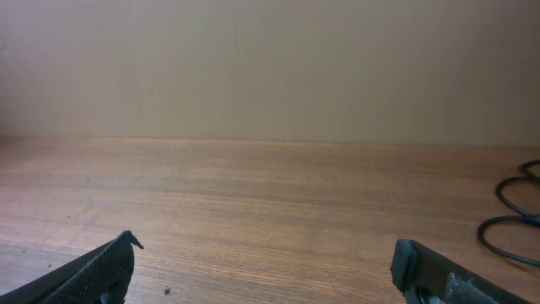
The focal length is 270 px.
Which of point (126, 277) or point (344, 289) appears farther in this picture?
point (344, 289)

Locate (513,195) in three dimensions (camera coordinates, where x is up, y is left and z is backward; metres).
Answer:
(-0.065, -0.364, -0.401)

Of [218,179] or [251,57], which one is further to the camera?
[251,57]

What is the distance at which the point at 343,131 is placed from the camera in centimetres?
60.5

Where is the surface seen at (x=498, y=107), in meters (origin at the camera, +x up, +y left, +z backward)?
(0.084, -0.442, -0.518)

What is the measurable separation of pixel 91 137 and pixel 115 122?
100 mm

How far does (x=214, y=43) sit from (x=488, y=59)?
0.526 meters

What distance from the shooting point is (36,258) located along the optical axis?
35.6 centimetres

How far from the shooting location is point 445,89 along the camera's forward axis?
526mm

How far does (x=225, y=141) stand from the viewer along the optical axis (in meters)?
0.667

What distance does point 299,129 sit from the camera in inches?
24.65

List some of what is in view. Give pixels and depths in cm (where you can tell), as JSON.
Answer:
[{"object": "cables", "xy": [504, 219]}, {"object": "plain beige wall", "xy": [270, 67], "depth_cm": 58.1}]

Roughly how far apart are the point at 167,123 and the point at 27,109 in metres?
0.446

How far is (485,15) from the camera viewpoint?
0.463 meters

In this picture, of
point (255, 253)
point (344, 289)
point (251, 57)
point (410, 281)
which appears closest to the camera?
point (410, 281)

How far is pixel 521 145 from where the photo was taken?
533 millimetres

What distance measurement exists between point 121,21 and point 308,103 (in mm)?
455

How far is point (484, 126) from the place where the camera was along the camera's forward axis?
0.536 meters
